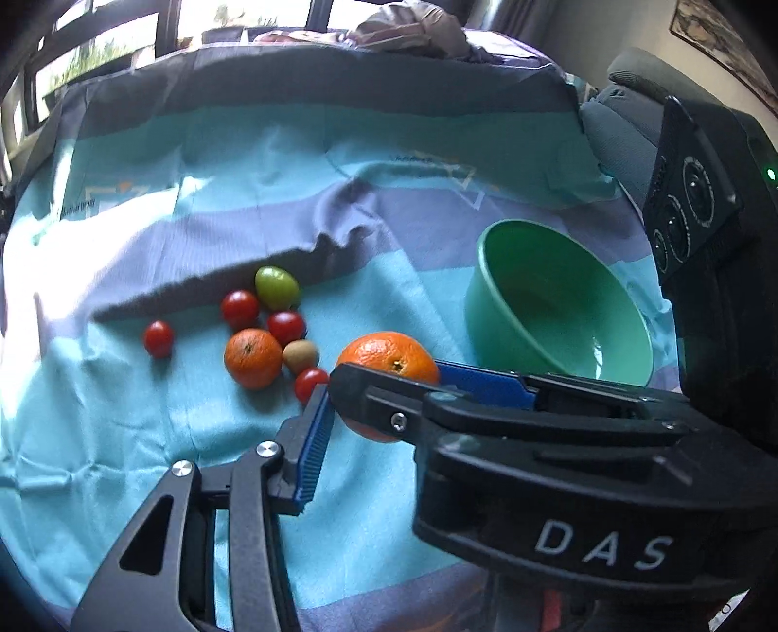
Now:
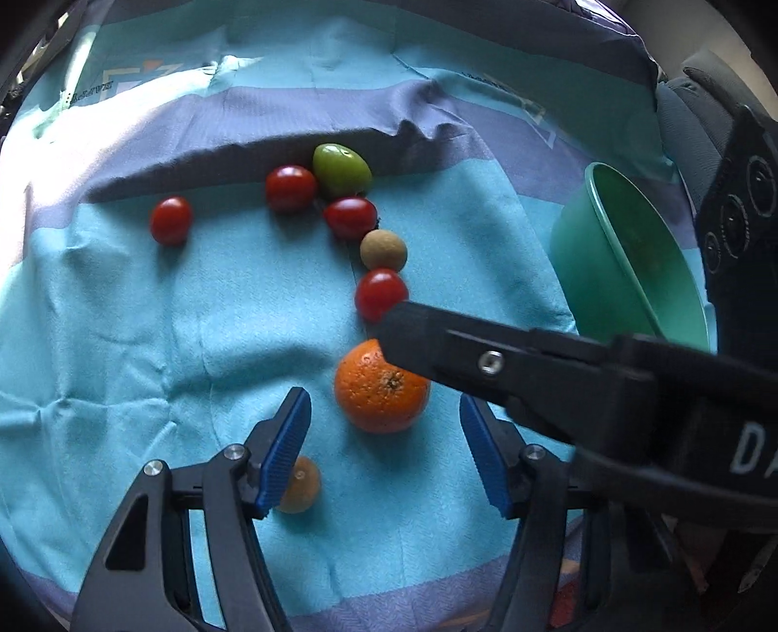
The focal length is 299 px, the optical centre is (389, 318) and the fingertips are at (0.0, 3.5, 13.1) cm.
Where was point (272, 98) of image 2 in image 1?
[223, 223]
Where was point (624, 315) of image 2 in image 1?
[522, 360]
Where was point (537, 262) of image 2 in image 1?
[436, 334]
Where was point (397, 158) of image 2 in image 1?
[320, 267]
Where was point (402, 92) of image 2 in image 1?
[324, 200]
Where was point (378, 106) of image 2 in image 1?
[305, 218]
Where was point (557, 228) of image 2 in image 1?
[469, 292]
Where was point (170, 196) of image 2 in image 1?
[155, 320]
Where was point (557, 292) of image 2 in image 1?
[456, 355]
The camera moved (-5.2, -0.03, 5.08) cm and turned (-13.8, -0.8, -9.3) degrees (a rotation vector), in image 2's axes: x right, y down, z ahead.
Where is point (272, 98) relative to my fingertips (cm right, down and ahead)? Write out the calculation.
In image 1: (223, 223)
Lens distortion: noticeable, but triangulation still works here
Without the rotation = (223, 223) rotated by (13.8, 0.8, 9.3) degrees = (233, 107)
Shift in x = 233 − 272 = -39 px
Pixels from centre = 233 − 389 = -156 px
Depth = (focal length × move right − pixels from centre × move ahead) ÷ shift = (299 × (-5.2) − (-156) × 5.08) ÷ (-39) = (-1554.8 − (-792.48)) ÷ (-39) = -762.32 ÷ (-39) = 19.5 cm
Right of the camera ≈ -10.4 cm
Down from the camera ≈ -19.4 cm
From the fingertips = (right, down, depth) − fingertips = (-10.4, -19.4, 19.5) − (0.0, 3.5, 13.1) = (-10.4, -22.9, 6.4) cm
Between the fingers? no
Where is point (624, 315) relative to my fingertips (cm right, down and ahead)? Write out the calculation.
In image 1: (522, 360)
Lens distortion: too large to triangulate
Depth by eye ≈ 13.9 cm
Right of the camera ≈ 14.1 cm
Down from the camera ≈ -0.2 cm
From the fingertips = (right, down, depth) − fingertips = (14.1, -0.2, 13.9) − (0.0, 3.5, 13.1) = (14.1, -3.7, 0.8) cm
Between the fingers? no
